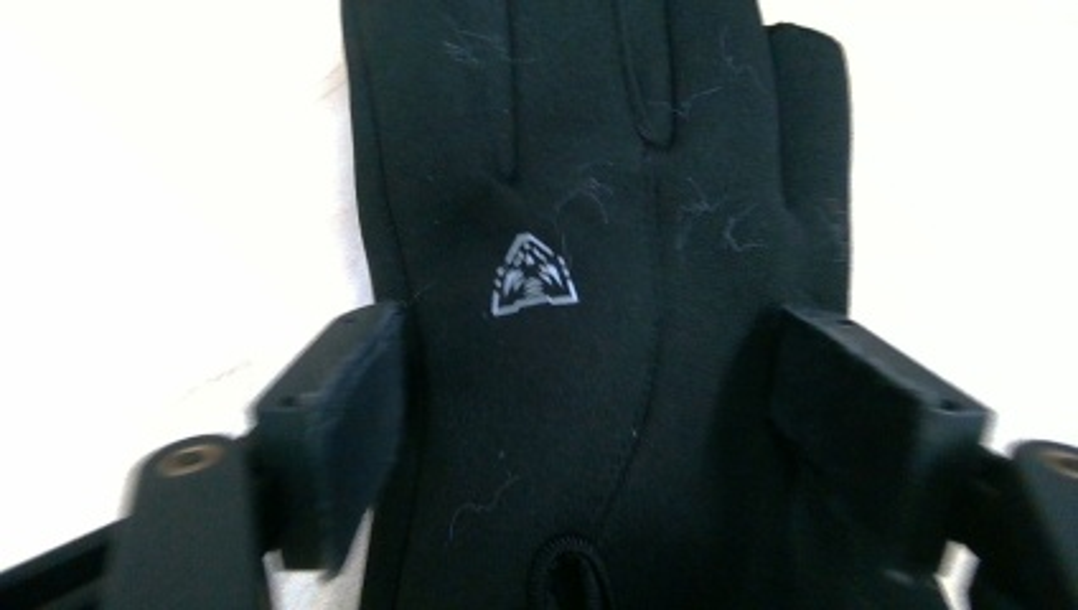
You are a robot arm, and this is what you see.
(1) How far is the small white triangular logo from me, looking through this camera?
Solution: I'd estimate 0.09 m.
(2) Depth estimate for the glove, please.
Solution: Looks like 0.09 m.
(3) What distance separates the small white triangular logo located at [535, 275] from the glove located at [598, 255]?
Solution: Around 0.01 m, point to point.
